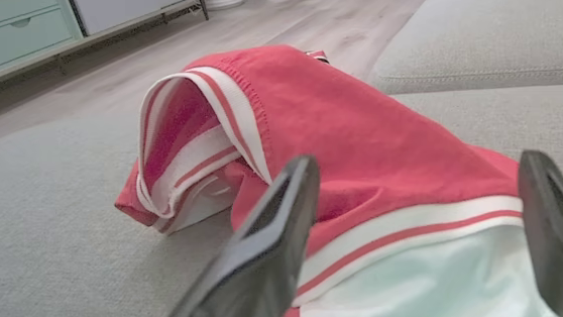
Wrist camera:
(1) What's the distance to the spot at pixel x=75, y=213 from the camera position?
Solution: 41.8 centimeters
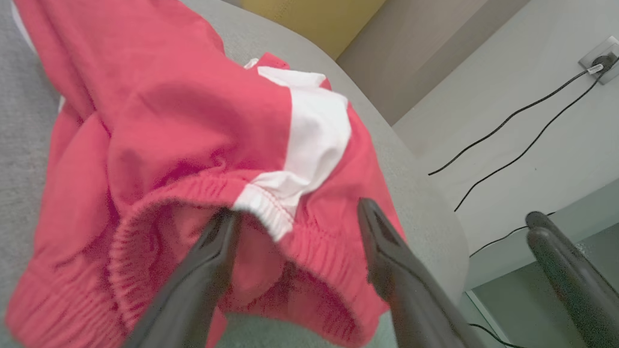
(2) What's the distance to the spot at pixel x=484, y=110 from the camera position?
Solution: 87.1 centimeters
